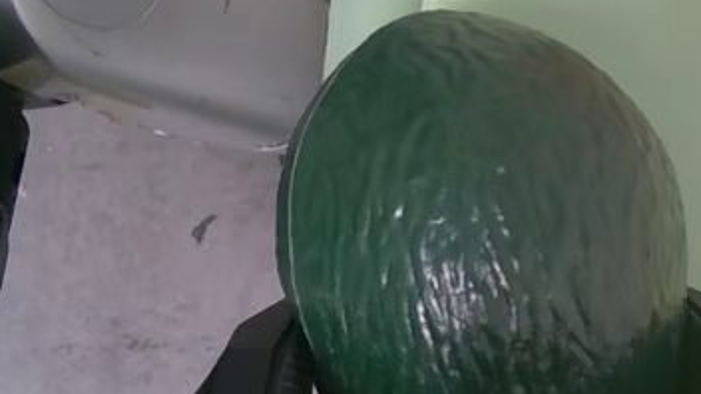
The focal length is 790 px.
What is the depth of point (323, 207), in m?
0.096
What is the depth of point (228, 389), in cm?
9.5
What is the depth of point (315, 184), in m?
0.097
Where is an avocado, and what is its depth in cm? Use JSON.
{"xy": [482, 247], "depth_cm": 9.1}
